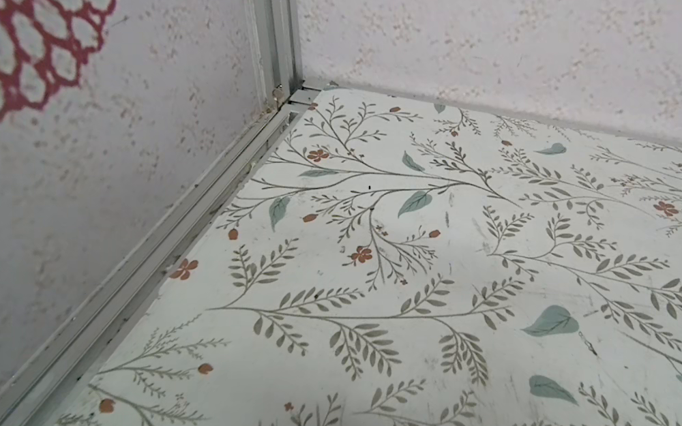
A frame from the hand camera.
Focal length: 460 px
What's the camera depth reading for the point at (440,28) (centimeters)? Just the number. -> 42.6
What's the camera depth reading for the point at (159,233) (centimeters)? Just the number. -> 37.7
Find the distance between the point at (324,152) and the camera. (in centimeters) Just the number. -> 36.9
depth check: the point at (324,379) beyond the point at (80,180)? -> Nope
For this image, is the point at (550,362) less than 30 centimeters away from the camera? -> Yep
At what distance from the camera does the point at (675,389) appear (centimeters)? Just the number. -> 21.3
